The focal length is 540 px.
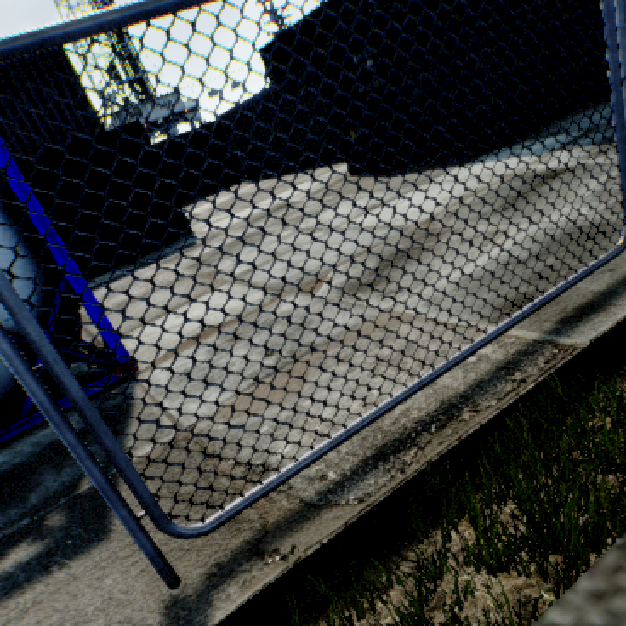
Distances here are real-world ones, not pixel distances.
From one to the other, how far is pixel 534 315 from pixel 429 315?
90cm

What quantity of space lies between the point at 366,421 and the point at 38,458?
322cm

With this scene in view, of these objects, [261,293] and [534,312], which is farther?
[261,293]

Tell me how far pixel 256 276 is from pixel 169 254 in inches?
249

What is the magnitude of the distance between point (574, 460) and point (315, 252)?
596cm

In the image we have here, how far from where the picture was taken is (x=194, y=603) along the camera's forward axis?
7.57ft

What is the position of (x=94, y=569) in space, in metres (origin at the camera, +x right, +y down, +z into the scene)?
(-1.18, 1.39, 2.84)

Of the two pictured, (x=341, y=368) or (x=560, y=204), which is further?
(x=560, y=204)

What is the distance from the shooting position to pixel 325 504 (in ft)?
8.57

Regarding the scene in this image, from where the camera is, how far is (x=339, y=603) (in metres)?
2.19

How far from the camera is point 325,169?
18.9 m

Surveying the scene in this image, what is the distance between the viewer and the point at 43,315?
18.5 feet

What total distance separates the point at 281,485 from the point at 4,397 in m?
3.89

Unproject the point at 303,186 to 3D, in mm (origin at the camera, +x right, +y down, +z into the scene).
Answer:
(-201, -3513, 16604)

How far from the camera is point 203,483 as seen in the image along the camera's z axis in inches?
128

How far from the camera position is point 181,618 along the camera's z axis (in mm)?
2249

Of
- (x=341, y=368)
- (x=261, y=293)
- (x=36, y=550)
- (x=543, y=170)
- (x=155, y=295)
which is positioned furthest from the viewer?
(x=155, y=295)

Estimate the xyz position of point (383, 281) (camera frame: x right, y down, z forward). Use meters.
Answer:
(0.73, -0.28, 5.61)

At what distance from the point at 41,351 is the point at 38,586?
1617 millimetres

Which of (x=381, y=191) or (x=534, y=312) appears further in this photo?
(x=381, y=191)

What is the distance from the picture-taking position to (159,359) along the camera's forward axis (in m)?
5.99

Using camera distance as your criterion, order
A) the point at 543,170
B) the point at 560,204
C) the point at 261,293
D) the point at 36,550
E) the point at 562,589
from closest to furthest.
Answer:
the point at 562,589
the point at 36,550
the point at 560,204
the point at 261,293
the point at 543,170

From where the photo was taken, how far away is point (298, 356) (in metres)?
4.58
